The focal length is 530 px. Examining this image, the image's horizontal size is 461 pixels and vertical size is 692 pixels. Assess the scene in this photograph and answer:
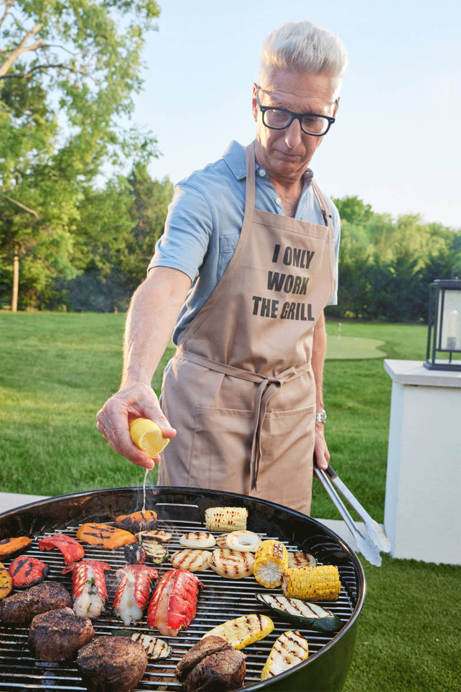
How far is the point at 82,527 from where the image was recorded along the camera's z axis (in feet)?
3.81

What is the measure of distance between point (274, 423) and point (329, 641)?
789 mm

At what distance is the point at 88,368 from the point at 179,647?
7503mm

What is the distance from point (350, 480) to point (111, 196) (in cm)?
691

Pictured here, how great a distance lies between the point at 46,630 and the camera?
31.7 inches

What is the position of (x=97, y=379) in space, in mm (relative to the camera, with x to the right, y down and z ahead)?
(-1939, 484, 7754)

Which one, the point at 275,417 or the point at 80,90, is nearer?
the point at 275,417

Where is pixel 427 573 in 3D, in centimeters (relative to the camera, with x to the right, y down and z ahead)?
(100, 116, 271)

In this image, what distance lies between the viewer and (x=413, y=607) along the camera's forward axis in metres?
2.44

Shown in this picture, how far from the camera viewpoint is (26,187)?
8180mm

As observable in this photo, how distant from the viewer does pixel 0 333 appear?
29.2 ft

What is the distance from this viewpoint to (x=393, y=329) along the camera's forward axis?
7.29 metres

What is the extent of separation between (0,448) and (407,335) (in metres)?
5.27

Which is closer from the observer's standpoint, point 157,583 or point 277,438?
point 157,583

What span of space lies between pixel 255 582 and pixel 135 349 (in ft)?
1.73

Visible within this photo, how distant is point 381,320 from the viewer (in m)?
7.23

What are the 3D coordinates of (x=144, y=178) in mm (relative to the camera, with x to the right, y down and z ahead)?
(-1636, -3201, 10156)

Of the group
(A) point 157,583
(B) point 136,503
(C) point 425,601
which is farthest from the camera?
(C) point 425,601

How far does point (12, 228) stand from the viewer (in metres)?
8.75

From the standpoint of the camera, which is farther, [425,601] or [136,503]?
[425,601]

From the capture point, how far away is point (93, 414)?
622cm

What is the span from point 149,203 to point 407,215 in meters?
4.95

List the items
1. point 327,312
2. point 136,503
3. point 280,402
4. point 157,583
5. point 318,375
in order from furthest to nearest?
1. point 327,312
2. point 318,375
3. point 280,402
4. point 136,503
5. point 157,583
